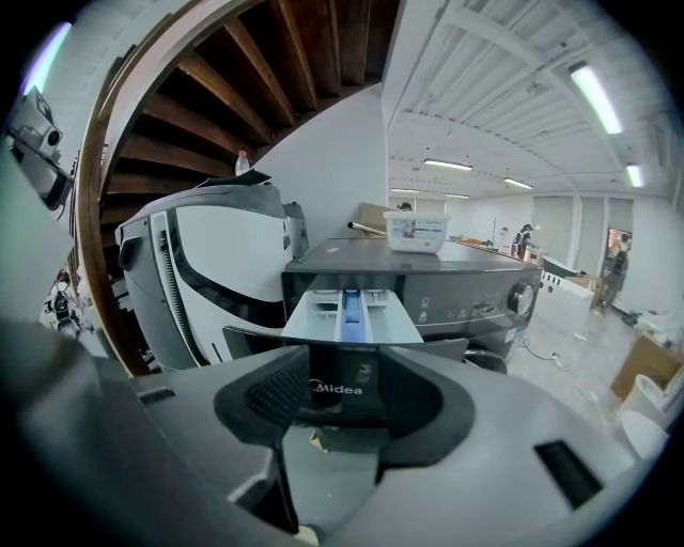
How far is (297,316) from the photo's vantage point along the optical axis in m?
0.18

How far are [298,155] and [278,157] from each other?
213 mm

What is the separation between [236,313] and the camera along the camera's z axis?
42.2 cm

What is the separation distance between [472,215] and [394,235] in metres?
6.35

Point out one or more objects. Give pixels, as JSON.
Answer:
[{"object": "drawer", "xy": [347, 311]}]

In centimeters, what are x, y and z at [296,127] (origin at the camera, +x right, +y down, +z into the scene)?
(-46.9, -143.7, 127.2)

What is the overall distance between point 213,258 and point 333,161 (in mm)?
1517

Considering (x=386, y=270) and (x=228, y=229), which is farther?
(x=228, y=229)

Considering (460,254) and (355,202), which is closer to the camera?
(460,254)

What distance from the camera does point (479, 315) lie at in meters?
0.25

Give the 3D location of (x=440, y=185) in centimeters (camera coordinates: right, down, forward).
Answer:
(319.9, -280.3, 446.7)

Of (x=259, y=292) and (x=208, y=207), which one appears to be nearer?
(x=208, y=207)

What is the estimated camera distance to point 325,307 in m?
0.26

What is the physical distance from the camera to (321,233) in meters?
1.64

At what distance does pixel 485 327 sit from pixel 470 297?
97mm

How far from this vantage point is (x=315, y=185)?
149.9 cm

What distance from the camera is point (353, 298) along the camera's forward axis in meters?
0.25

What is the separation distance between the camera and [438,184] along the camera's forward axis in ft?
14.59
